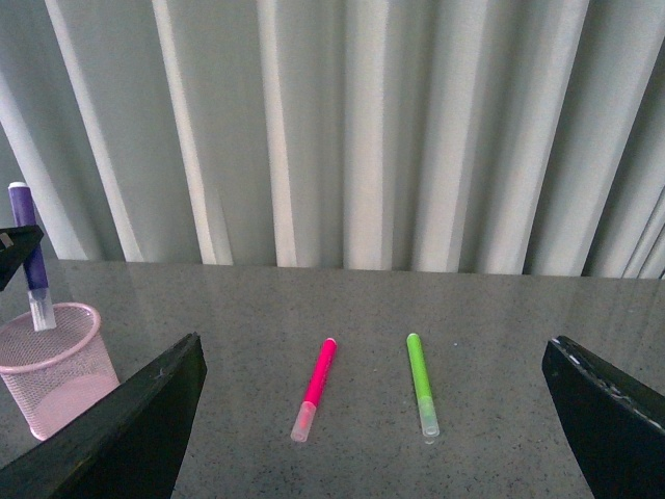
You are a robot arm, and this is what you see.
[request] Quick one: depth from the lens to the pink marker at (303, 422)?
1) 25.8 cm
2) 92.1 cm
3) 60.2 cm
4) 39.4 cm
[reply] 4
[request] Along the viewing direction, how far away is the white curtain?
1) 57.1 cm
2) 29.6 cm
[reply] 1
